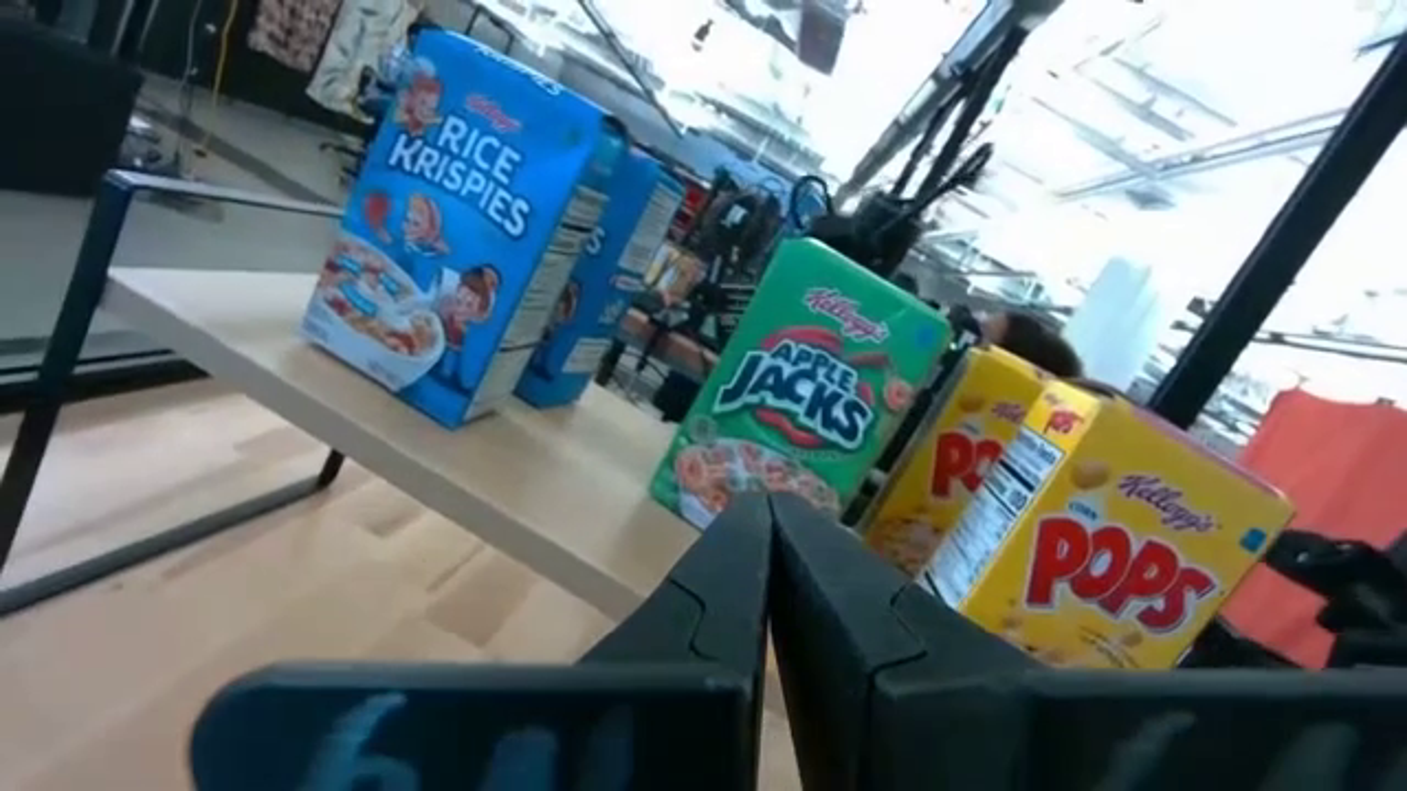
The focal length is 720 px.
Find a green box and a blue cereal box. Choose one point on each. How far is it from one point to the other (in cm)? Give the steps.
Green box: pixel (838, 343), depth ≈ 27.5 cm
Blue cereal box: pixel (475, 201), depth ≈ 24.7 cm
Difference in the image plane ≈ 13.9 cm
Depth difference = 27.5 - 24.7 = 2.8 cm
Distance = √(difference in the image plane² + depth difference²) = √(13.9² + 2.8²) = 14.2 cm
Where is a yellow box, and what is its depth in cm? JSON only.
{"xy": [1115, 528], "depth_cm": 23.4}
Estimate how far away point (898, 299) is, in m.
0.27
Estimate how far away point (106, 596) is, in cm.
30.9
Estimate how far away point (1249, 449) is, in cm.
325.7
